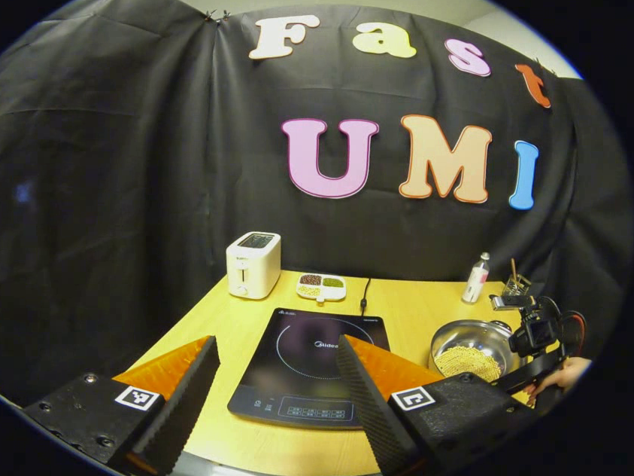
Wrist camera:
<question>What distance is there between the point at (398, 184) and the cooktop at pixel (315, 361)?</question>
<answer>They're about 62.0 centimetres apart.</answer>
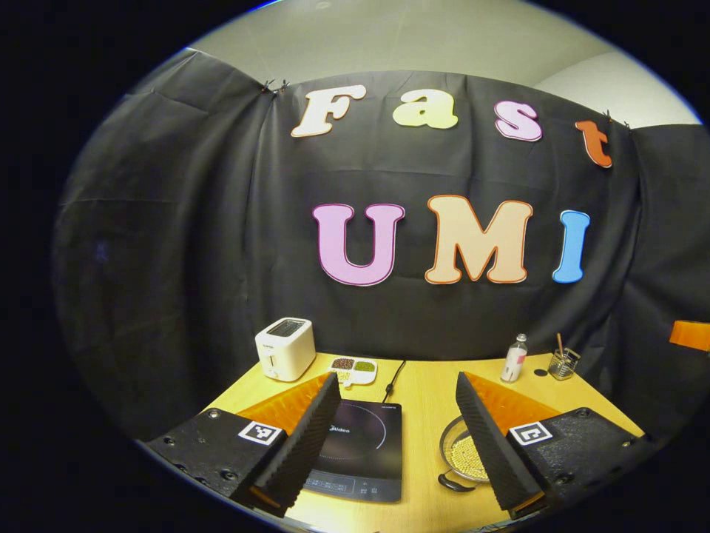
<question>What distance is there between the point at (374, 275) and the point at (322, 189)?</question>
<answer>They're about 38.3 centimetres apart.</answer>
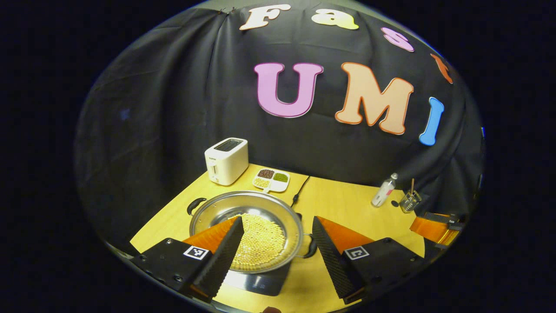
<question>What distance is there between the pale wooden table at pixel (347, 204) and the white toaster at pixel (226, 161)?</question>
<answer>They're about 55.4 centimetres apart.</answer>
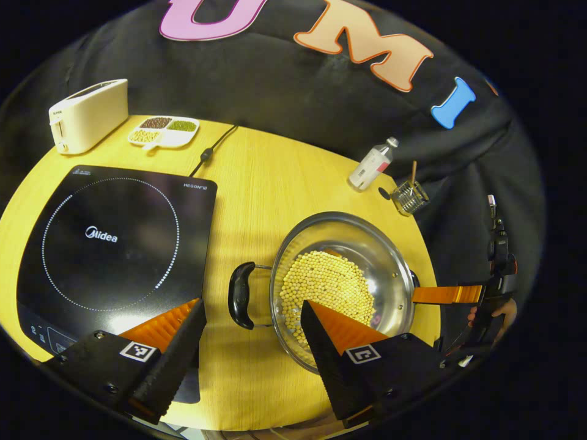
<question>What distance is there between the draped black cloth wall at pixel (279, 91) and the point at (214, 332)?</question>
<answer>They're about 55.4 centimetres apart.</answer>
